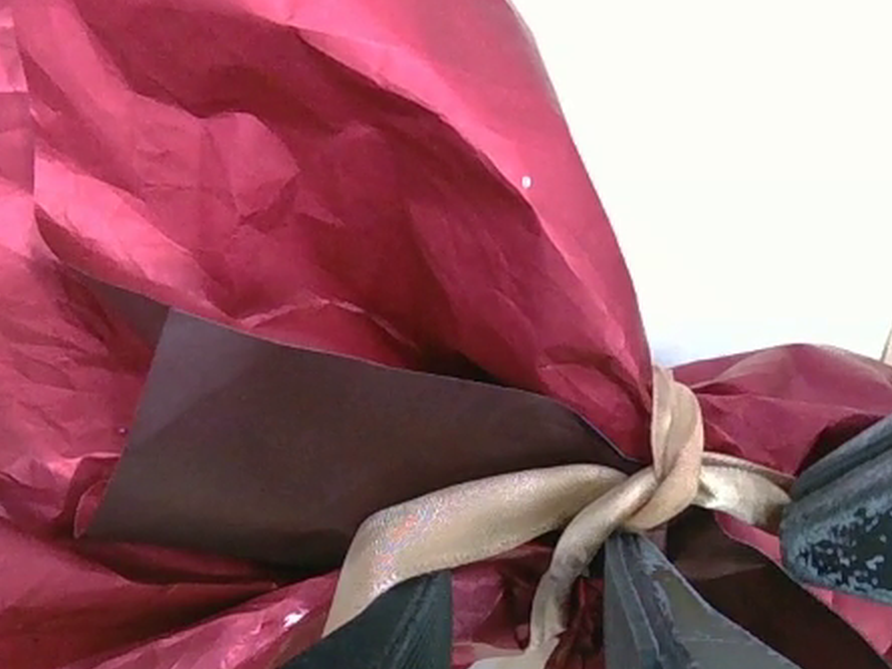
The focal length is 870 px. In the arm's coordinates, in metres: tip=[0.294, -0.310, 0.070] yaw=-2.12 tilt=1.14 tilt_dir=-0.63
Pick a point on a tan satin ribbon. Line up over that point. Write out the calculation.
Tan satin ribbon: at (471, 521)
Spot straight below the gripper: (537, 558)
Offset right in the image ≈ -0.013 m
Offset up in the image ≈ 0.004 m
Image right, in the arm's axes = (cos(yaw), sin(yaw)) = (cos(-2.12), sin(-2.12)) = (-0.522, -0.853)
Image up, in the arm's axes = (-sin(yaw), cos(yaw)) = (0.853, -0.522)
Move = offset right × image right + offset up × image up = -0.013 × (-0.522, -0.853) + 0.004 × (0.853, -0.522) = (0.010, 0.009) m
Goal = tip + move = (0.294, -0.310) + (0.010, 0.009) = (0.304, -0.301) m
Distance to move = √(0.010² + 0.009²) = 0.013 m
Lined up before moving (within 0.02 m)? 0.013 < 0.02, so yes
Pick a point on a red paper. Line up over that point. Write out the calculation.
Red paper: at (258, 139)
Spot straight below the gripper: (537, 558)
Offset right in the image ≈ -0.049 m
Offset up in the image ≈ 0.064 m
Image right, in the arm's axes = (cos(yaw), sin(yaw)) = (cos(-2.12), sin(-2.12)) = (-0.522, -0.853)
Image up, in the arm's axes = (-sin(yaw), cos(yaw)) = (0.853, -0.522)
Move = offset right × image right + offset up × image up = -0.049 × (-0.522, -0.853) + 0.064 × (0.853, -0.522) = (0.080, 0.008) m
Goal = tip + move = (0.294, -0.310) + (0.080, 0.008) = (0.374, -0.302) m
Distance to move = √(0.080² + 0.008²) = 0.080 m
Lined up before moving (within 0.02 m)? 0.080 ≥ 0.02, so no
